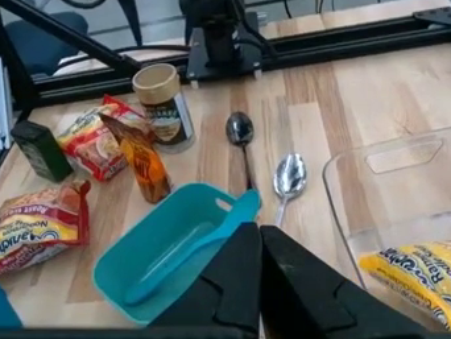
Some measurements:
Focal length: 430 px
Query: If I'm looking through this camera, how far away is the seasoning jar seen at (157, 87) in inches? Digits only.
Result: 21.1
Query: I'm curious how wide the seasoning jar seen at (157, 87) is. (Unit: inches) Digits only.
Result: 2.2
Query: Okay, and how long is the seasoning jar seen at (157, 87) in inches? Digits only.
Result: 4.9
